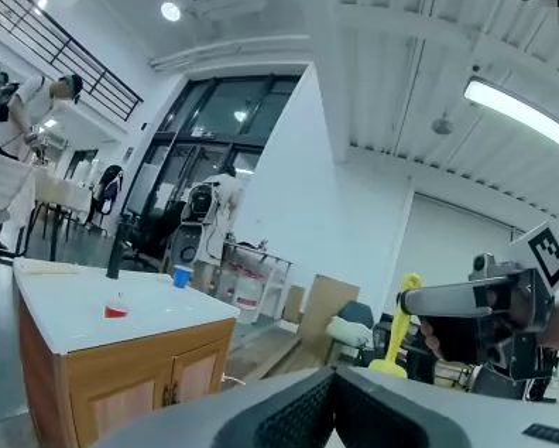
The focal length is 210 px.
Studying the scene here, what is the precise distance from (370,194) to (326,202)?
2.078 ft

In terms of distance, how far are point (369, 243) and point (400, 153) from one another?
4.537 feet

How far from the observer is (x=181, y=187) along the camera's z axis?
436.6 cm

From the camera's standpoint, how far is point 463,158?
206.1 centimetres

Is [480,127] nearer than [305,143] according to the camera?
Yes

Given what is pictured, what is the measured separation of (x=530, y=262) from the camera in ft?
0.37

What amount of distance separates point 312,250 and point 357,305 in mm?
967

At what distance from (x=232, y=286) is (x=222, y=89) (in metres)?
4.84

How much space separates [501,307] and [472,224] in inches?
132.31

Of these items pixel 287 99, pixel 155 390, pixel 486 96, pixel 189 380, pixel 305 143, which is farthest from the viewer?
pixel 287 99

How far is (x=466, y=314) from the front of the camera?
0.13 meters

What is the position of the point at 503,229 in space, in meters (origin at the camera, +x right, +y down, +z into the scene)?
(3.288, -0.077, 2.117)

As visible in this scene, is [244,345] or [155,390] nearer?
[155,390]

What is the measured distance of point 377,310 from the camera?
7.736 ft

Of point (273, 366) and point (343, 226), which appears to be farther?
point (343, 226)

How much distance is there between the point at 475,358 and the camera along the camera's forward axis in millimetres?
138

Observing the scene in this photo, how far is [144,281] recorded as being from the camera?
753 millimetres

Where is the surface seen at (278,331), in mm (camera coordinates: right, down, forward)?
(-52, 1303, 2426)

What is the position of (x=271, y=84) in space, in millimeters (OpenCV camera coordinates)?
(-287, -3107, 4548)

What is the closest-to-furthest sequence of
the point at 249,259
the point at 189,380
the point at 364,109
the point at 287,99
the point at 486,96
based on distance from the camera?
the point at 189,380
the point at 486,96
the point at 364,109
the point at 249,259
the point at 287,99

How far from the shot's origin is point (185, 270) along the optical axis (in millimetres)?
846

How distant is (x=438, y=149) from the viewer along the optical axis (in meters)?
2.19

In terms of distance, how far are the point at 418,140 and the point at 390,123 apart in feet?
1.42
